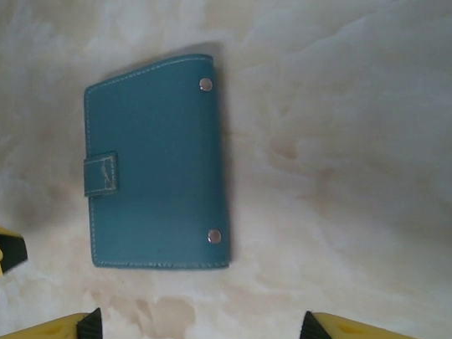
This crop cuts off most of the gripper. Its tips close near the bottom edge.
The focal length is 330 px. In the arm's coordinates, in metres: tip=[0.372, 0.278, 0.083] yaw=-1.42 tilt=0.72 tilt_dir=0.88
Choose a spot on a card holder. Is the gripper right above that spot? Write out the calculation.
Card holder: pixel (154, 172)
Spot straight below the gripper: (274, 288)
Error right in the image ≈ -0.053 m
Error up in the image ≈ 0.056 m
Image right, in the arm's axes = (cos(yaw), sin(yaw)) = (cos(-1.42), sin(-1.42)) = (0.150, -0.989)
Image up, in the arm's axes = (-sin(yaw), cos(yaw)) = (0.989, 0.150)
Move = error right × image right + error up × image up = -0.053 × (0.150, -0.989) + 0.056 × (0.989, 0.150) = (0.047, 0.061) m
New position = tip + move = (0.372, 0.278) + (0.047, 0.061) = (0.419, 0.339) m
Length of the move = √(0.047² + 0.061²) = 0.077 m
Lined up (within 0.02 m)? 0.077 ≥ 0.02, so no
